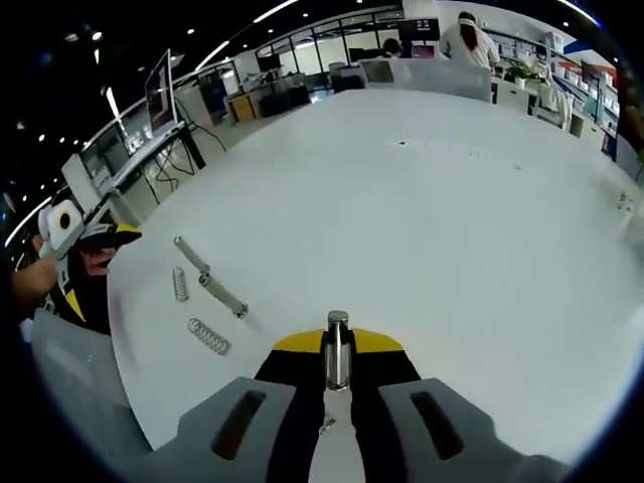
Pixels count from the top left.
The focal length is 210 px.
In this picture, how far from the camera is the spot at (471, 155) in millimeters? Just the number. 288
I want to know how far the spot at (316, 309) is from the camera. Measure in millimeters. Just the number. 171
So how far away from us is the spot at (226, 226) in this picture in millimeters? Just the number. 280
